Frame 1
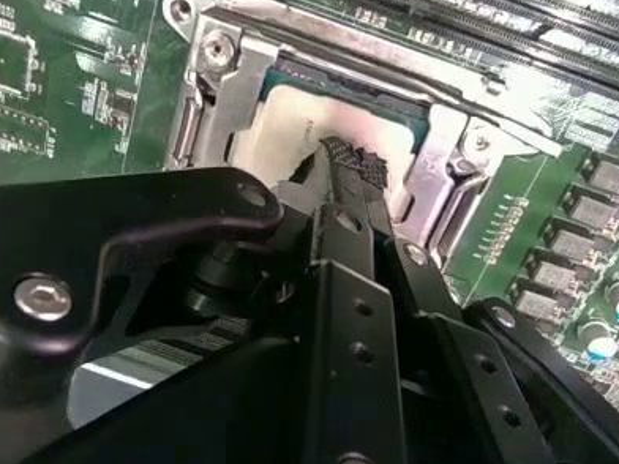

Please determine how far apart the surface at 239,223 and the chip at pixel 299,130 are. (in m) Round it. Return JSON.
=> {"value_m": 0.07}
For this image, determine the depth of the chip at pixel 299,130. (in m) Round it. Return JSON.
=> {"value_m": 0.16}
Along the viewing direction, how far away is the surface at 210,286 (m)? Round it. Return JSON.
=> {"value_m": 0.10}
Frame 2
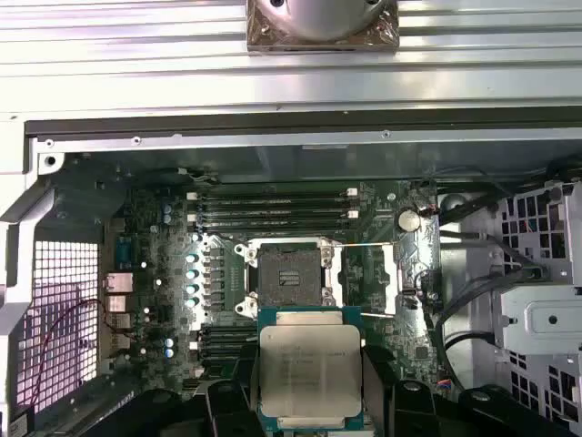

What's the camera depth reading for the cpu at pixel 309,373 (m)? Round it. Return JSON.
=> {"value_m": 0.15}
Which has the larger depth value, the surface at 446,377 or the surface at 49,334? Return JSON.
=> {"value": "surface at 446,377"}
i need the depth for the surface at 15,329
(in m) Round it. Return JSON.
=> {"value_m": 0.20}
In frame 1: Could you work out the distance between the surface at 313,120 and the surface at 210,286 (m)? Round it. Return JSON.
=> {"value_m": 0.07}
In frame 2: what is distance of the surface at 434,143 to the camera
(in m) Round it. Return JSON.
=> {"value_m": 0.20}
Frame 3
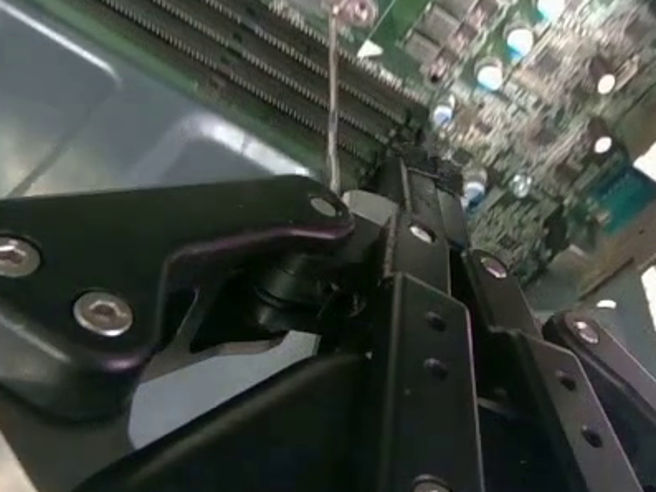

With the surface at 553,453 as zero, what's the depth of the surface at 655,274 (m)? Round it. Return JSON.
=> {"value_m": 0.12}
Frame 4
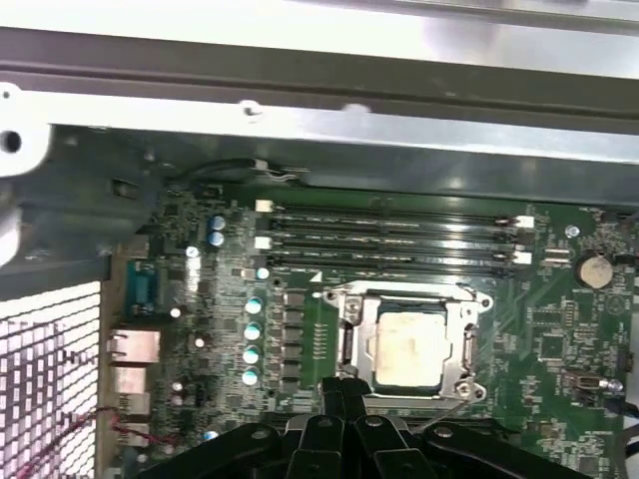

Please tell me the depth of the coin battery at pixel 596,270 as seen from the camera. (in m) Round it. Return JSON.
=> {"value_m": 0.24}
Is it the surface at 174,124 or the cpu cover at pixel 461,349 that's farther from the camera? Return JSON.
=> {"value": "cpu cover at pixel 461,349"}
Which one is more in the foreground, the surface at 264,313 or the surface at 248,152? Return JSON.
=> {"value": "surface at 248,152"}
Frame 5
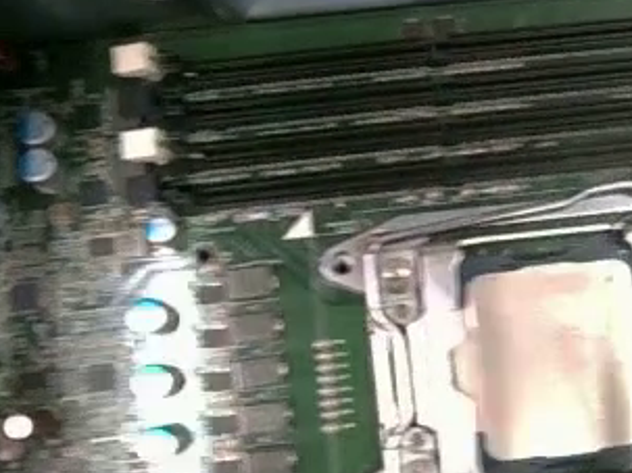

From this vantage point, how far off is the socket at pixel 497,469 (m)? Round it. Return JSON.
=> {"value_m": 0.18}
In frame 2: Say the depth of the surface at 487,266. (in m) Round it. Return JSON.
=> {"value_m": 0.35}
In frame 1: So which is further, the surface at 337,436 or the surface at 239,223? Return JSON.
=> {"value": "surface at 239,223"}
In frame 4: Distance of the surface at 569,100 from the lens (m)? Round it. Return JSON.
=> {"value_m": 0.09}
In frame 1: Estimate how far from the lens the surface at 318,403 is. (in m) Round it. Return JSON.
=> {"value_m": 0.07}
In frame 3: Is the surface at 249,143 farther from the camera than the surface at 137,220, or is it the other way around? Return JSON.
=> {"value": "surface at 249,143"}
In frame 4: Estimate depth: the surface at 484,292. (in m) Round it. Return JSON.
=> {"value_m": 0.24}
